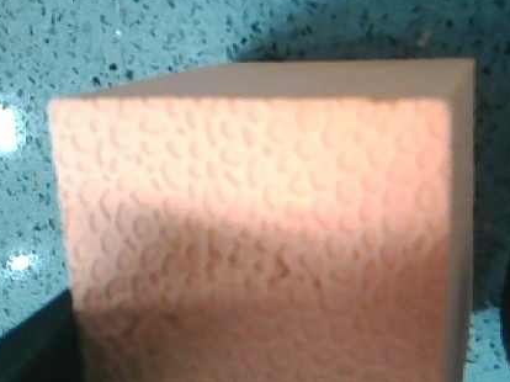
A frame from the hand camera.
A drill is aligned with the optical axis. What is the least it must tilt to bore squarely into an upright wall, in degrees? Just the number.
61
